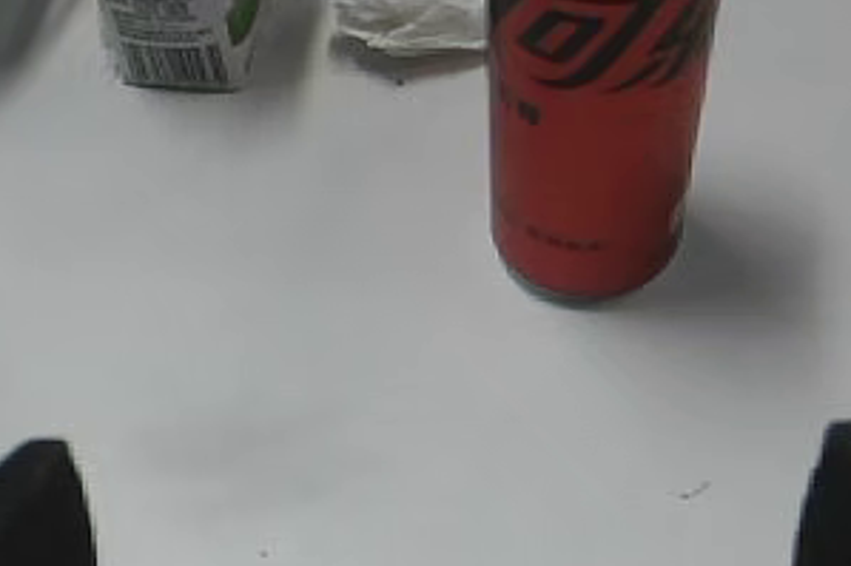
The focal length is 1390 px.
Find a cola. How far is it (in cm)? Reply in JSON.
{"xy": [610, 21], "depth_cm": 31.3}
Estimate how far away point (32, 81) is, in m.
0.460
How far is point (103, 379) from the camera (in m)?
0.387
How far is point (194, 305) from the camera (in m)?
0.402
